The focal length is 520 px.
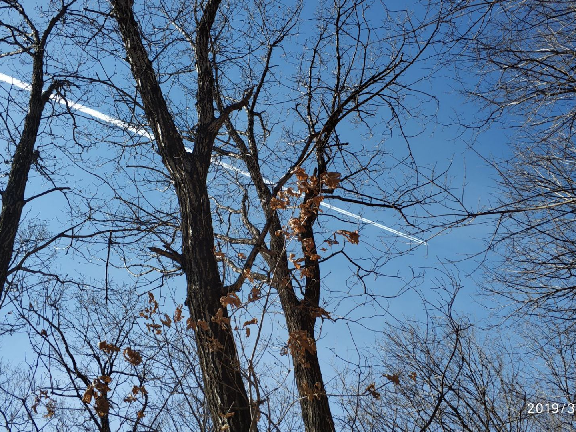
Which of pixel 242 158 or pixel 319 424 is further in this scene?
pixel 242 158

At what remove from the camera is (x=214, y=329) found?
3584mm

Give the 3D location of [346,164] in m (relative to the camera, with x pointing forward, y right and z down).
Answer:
(5.88, 0.66, -0.59)

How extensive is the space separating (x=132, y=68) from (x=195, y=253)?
182cm

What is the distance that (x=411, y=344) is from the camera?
21.0 ft

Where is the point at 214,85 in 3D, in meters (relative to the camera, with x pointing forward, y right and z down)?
(5.01, -0.72, -1.26)

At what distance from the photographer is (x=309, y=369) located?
16.0ft

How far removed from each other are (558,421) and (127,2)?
661 centimetres

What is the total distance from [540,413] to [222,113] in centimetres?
490

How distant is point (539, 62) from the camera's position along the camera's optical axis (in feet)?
17.0

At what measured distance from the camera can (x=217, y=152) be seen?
6199 millimetres

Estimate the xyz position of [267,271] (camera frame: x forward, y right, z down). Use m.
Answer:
(5.89, -0.24, 0.63)

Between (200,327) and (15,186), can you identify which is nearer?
(200,327)

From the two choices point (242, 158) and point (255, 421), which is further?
point (242, 158)

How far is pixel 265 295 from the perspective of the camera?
10.6 feet

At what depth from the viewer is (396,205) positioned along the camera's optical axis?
5372 mm

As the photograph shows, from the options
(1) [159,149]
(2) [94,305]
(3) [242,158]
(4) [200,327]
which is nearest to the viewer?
(4) [200,327]

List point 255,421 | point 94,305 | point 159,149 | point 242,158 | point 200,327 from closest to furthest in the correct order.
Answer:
1. point 255,421
2. point 200,327
3. point 159,149
4. point 94,305
5. point 242,158

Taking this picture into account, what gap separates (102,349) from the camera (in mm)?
3682

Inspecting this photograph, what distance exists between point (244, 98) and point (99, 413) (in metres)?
3.02

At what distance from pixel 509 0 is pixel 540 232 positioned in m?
2.87

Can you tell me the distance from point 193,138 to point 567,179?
443cm

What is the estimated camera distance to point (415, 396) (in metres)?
5.29
